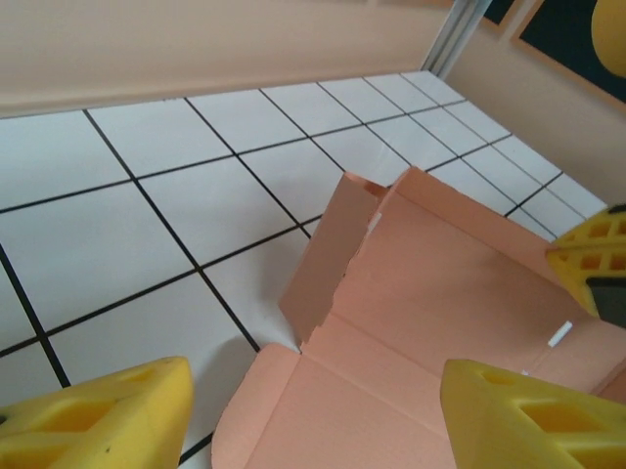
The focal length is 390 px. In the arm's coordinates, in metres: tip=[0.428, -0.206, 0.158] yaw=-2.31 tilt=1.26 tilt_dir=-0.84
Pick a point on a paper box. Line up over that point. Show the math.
Paper box: at (414, 278)
Going straight down, the gripper lands: below the picture
Error right in the picture ≈ 0.100 m
Error up in the picture ≈ 0.124 m
Picture right, in the arm's axes = (cos(yaw), sin(yaw)) = (cos(-2.31), sin(-2.31)) = (-0.674, -0.739)
Picture up, in the arm's axes = (-sin(yaw), cos(yaw)) = (0.739, -0.674)
Move = error right × picture right + error up × picture up = 0.100 × (-0.674, -0.739) + 0.124 × (0.739, -0.674) = (0.024, -0.157) m
Goal = tip + move = (0.428, -0.206) + (0.024, -0.157) = (0.452, -0.363) m
Distance to move = √(0.024² + (-0.157)²) = 0.159 m
Lined up before the move (within 0.02 m)? 0.159 ≥ 0.02, so no
